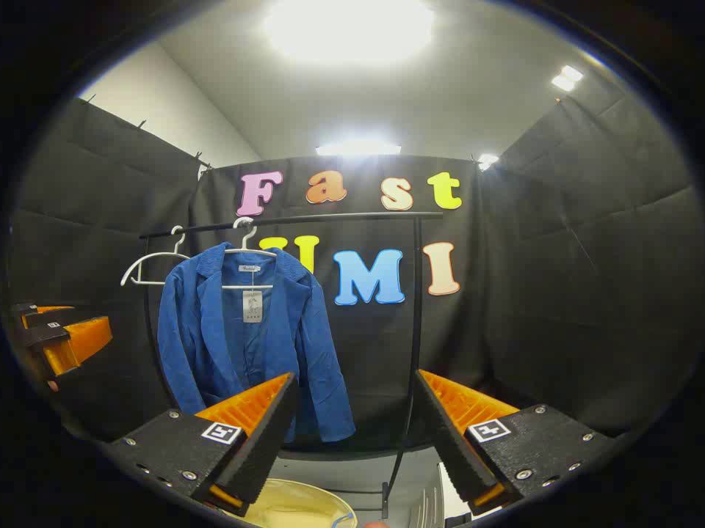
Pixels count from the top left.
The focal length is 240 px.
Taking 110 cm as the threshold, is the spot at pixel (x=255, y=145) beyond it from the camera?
Yep

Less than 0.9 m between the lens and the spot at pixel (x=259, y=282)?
Yep

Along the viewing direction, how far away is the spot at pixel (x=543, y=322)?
About 0.692 m from the camera.

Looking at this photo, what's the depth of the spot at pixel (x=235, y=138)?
The spot at pixel (x=235, y=138) sits about 2.300 m away.

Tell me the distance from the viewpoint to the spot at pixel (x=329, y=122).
Roughly 2.295 m.

